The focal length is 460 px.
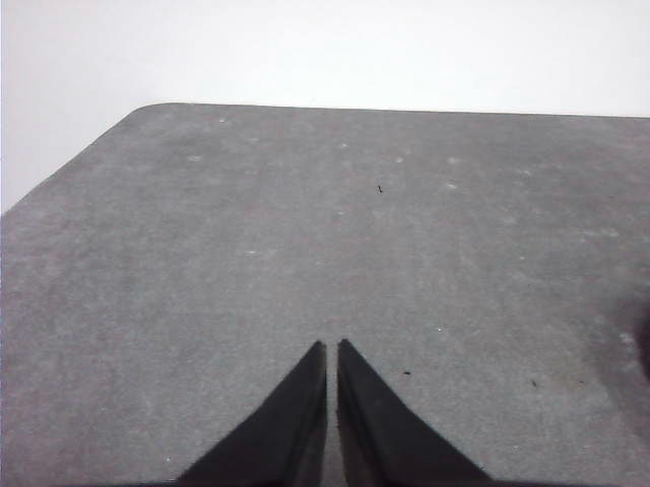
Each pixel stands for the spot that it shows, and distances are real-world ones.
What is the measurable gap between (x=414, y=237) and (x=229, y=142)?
295mm

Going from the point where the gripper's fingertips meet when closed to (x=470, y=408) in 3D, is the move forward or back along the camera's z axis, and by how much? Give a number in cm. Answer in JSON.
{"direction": "forward", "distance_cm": 12.9}

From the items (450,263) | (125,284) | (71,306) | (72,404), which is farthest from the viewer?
(450,263)

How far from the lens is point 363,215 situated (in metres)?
0.433

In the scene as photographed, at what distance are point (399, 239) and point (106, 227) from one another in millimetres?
255

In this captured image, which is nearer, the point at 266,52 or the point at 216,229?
the point at 216,229

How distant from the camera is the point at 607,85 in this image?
2.258ft

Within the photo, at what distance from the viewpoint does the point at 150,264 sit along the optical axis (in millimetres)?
359

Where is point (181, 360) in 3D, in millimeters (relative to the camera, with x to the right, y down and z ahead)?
(-91, 70, 278)

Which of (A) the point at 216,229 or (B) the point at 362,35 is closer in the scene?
(A) the point at 216,229

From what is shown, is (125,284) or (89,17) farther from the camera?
(89,17)

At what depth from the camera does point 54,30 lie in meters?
0.652

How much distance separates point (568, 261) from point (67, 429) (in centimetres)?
36.4

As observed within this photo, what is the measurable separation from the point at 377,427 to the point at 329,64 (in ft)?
2.187

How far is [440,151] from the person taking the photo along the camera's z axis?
57.4 centimetres

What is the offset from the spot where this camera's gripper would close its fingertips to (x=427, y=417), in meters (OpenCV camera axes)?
(0.049, 0.063, 0.124)

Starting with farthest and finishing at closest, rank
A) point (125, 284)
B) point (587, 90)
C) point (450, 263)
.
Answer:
point (587, 90) → point (450, 263) → point (125, 284)

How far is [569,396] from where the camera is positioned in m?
0.261

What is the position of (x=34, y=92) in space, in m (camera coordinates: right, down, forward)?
(-0.450, -0.229, 0.698)

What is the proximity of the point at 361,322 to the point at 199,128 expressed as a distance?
0.423 meters

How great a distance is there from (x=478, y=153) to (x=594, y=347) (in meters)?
0.329

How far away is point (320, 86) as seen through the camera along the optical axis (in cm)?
69.4

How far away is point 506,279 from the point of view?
1.156ft

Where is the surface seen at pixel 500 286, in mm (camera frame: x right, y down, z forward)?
(125, 32, 345)

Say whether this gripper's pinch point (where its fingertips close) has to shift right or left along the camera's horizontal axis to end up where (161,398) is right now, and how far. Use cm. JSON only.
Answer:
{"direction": "left", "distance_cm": 9.5}

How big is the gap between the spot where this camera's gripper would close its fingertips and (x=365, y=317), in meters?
0.192

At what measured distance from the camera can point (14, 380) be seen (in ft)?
0.860
